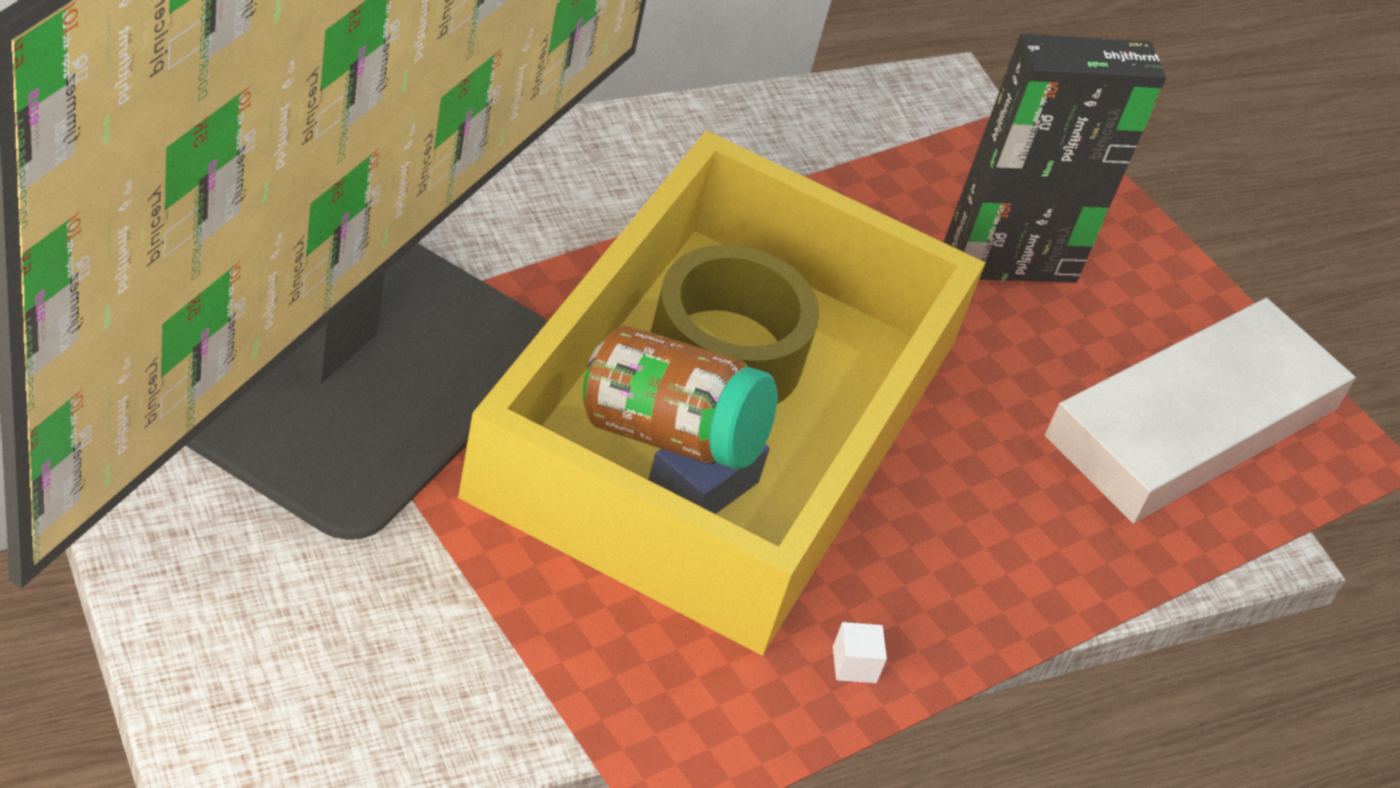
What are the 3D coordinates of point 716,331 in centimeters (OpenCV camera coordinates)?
(1.1, -4.0, 145.2)

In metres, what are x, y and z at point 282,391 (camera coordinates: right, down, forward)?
(-0.246, -0.001, 1.341)

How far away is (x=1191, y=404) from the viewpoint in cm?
144.6

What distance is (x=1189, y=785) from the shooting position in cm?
209.3

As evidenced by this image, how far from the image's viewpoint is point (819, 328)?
1.471m

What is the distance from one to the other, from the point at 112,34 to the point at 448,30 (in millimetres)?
307

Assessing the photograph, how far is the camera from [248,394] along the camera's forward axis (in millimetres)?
1334

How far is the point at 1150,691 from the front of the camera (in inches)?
84.99

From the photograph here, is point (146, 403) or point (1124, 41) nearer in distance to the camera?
point (146, 403)

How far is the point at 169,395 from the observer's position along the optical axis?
1160mm

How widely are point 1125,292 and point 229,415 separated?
0.616m

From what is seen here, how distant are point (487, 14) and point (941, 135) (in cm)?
47.2

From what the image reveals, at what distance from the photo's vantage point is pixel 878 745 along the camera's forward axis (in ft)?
6.750

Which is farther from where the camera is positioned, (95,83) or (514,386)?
(514,386)

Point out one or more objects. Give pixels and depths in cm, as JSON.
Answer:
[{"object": "box", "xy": [1198, 408], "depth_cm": 144.5}]

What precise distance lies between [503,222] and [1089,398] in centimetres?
39.5

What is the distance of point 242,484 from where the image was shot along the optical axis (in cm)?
130.4

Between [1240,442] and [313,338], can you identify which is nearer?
[313,338]
